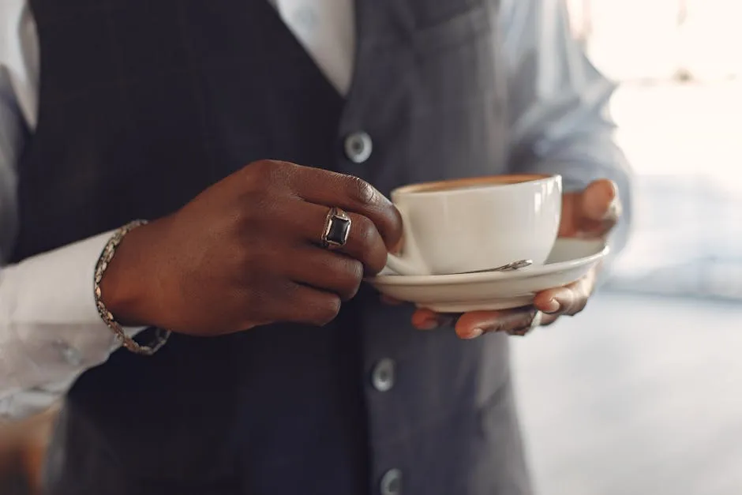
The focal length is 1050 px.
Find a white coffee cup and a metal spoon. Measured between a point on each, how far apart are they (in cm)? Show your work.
White coffee cup: at (477, 223), depth ~ 66.9 cm
Metal spoon: at (507, 267), depth ~ 66.4 cm
Difference across the image ~ 3.4 cm
Depth difference = 66.9 - 66.4 = 0.5 cm
Total distance = sqrt(difference across the image**2 + depth difference**2) = sqrt(3.4**2 + 0.5**2) = 3.4 cm
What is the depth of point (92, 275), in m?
0.67
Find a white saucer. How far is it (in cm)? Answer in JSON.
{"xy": [496, 283], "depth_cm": 62.2}
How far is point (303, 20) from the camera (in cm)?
77.8
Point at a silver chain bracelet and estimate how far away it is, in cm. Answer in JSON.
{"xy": [105, 310], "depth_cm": 67.1}
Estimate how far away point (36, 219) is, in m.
0.78
